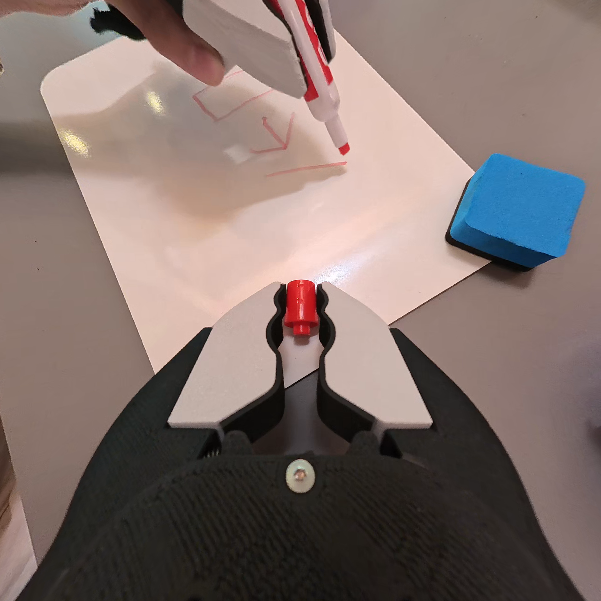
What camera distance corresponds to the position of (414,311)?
0.144m

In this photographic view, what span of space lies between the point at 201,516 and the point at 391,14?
329 mm

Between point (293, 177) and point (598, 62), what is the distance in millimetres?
233

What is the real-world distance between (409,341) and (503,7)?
0.297 meters

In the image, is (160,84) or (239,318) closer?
(239,318)

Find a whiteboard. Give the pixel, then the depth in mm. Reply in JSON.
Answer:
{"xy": [201, 234], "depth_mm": 165}

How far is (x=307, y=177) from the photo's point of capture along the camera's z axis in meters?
0.170

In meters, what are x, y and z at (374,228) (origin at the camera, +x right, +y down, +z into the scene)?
(0.046, -0.045, 0.157)

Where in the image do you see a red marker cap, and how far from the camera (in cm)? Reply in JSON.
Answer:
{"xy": [300, 305], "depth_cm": 12.8}

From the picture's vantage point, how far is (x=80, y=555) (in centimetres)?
4.3

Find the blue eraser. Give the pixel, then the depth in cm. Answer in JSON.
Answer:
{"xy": [517, 211], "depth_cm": 13.0}

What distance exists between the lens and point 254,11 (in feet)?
0.326

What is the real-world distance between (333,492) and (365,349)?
45 mm

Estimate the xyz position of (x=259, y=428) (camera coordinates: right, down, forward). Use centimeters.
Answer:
(-1.2, 3.6, 7.2)

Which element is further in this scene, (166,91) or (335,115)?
(166,91)

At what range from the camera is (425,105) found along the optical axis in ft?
0.590

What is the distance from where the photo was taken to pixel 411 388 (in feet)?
0.236

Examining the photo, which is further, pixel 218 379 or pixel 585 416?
pixel 585 416

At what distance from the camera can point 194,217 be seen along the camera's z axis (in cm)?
16.8

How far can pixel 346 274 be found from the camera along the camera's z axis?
15.1 centimetres
